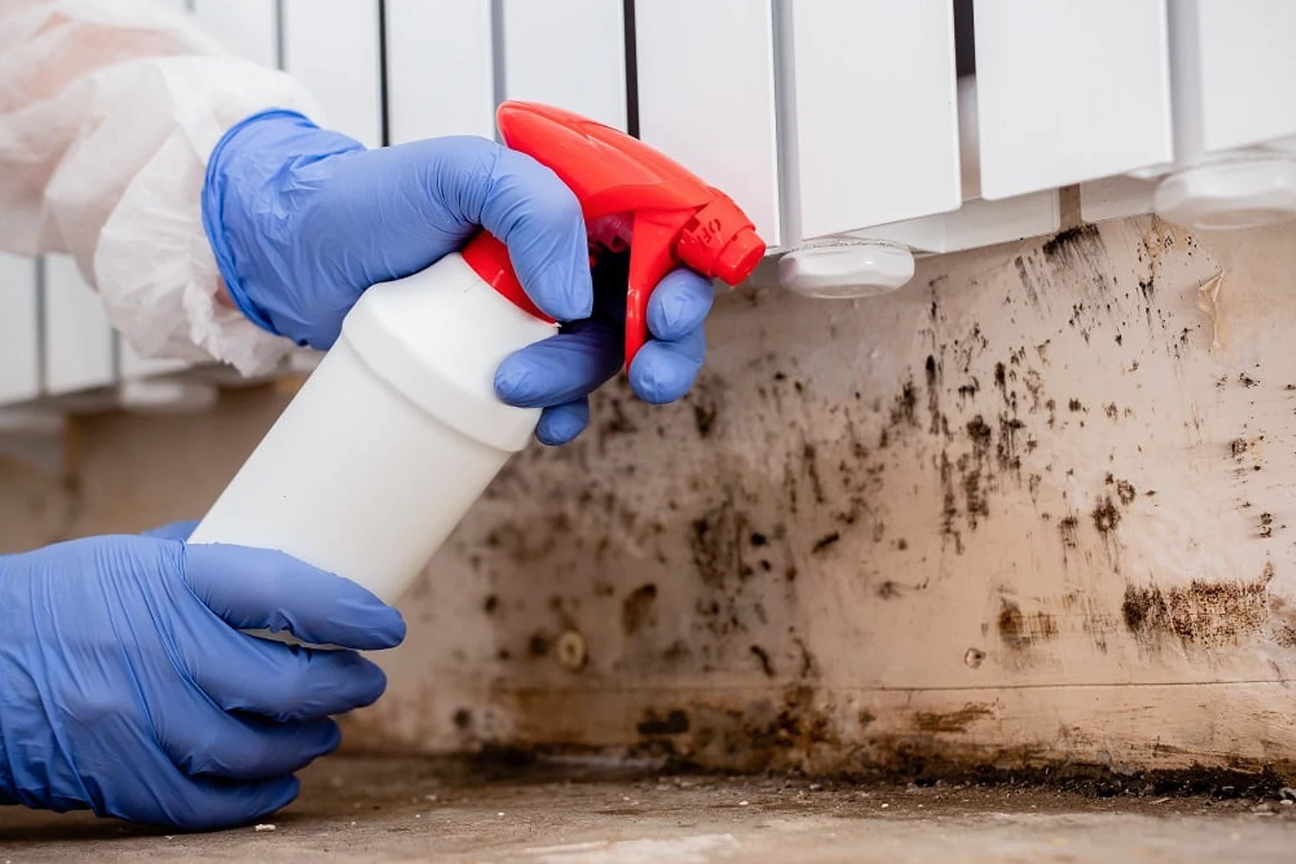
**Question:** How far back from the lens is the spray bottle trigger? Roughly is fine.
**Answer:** 61cm.

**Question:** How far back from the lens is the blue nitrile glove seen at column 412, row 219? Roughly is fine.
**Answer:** 63cm.

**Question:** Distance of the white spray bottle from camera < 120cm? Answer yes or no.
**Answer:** Yes.

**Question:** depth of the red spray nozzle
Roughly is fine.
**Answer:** 61cm.

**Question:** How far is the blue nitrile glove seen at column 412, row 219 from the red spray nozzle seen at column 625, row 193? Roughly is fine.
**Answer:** 8cm.

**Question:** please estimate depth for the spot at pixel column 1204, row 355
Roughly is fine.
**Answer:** 62cm.

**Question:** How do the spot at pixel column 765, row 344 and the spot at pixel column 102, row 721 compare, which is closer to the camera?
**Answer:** The spot at pixel column 102, row 721.

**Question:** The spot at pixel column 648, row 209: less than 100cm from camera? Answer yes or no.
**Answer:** Yes.

